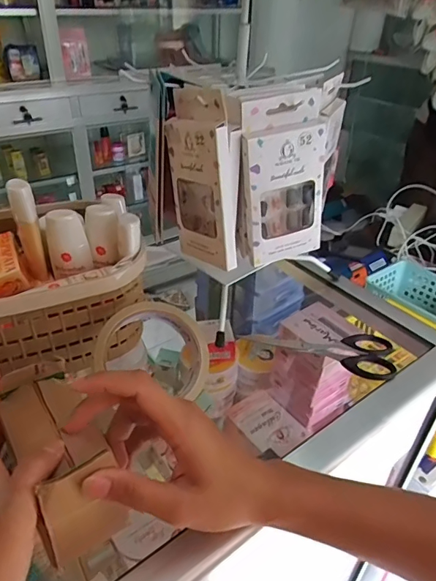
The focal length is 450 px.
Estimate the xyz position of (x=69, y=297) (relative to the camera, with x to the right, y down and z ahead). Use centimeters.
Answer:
(-12.0, 0.6, 36.5)

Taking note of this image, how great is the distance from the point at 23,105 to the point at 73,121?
0.183 m

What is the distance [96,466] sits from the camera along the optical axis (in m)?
0.253

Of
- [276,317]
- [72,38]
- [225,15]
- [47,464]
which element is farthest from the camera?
[225,15]

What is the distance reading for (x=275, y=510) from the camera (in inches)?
11.01

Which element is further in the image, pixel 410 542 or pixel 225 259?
pixel 225 259

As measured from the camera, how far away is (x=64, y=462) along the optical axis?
264 millimetres

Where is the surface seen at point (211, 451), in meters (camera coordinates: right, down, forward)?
(-0.004, 0.097, 0.273)

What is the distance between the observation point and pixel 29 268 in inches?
17.15

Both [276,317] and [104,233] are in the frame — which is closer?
[104,233]

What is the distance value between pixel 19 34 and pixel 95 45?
338mm

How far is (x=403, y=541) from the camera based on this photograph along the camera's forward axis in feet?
0.945

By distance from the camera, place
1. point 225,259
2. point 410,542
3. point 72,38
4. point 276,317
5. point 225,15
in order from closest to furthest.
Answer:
point 410,542
point 225,259
point 276,317
point 72,38
point 225,15

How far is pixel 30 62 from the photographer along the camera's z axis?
163.1 cm

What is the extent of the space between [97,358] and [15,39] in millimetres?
1781

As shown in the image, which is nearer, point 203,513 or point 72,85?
point 203,513

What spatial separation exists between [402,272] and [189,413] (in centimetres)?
77.2

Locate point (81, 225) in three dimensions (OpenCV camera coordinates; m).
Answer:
(-0.124, -0.059, 0.407)

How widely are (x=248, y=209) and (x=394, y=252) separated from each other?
0.805 m

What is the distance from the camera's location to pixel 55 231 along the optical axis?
0.403m

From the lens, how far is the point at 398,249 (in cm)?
108.6

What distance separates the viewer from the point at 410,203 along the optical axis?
3.852 feet

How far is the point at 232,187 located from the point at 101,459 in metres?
0.230
